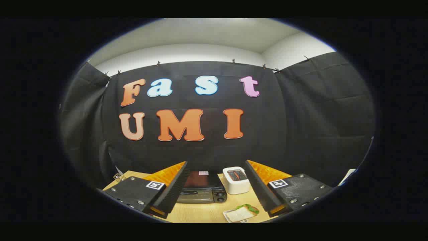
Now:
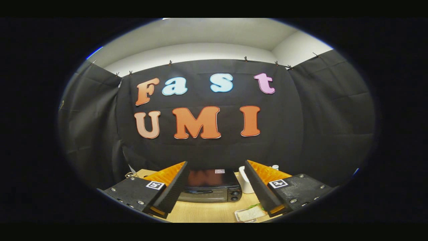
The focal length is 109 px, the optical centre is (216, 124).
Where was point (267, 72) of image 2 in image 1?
[253, 75]
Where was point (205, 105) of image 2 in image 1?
[189, 107]
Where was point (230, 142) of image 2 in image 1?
[213, 144]
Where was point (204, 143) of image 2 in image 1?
[188, 145]
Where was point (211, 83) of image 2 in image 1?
[196, 86]
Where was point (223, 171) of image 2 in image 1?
[207, 173]
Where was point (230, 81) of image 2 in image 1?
[215, 83]
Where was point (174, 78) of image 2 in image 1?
[159, 79]
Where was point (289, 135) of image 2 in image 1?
[273, 137]
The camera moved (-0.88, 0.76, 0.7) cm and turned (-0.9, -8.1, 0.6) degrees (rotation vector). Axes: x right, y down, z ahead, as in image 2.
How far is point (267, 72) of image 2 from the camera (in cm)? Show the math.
Same point in image 1: (253, 75)
Lens distortion: too large to triangulate
Depth by eye ≈ 87.5 cm
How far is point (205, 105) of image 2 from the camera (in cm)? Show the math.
Same point in image 1: (189, 107)
Lens distortion: small
Without the rotation = (189, 107) rotated by (0.9, 8.1, -0.6) degrees = (205, 106)
Disparity in y = 106 - 105 = 1 px, too small to triangulate
Depth by eye ≈ 86.4 cm
